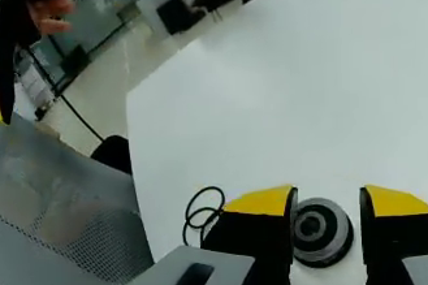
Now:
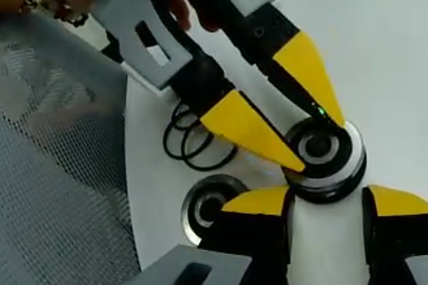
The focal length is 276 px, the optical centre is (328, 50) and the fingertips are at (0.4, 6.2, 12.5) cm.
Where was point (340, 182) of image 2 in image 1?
[331, 255]
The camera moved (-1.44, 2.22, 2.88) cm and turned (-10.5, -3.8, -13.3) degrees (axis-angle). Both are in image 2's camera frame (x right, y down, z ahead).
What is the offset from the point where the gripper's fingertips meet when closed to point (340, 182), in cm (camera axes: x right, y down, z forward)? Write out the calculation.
In image 1: (331, 255)
Lens distortion: too large to triangulate
Estimated depth ≈ 11.4 cm
Right of the camera ≈ 0.5 cm
Down from the camera ≈ 5.9 cm
From the fingertips = (right, down, depth) − fingertips = (0.5, 5.9, 11.4) − (0.4, 6.2, 12.5) = (0.1, -0.3, -1.1) cm
Between the fingers? yes
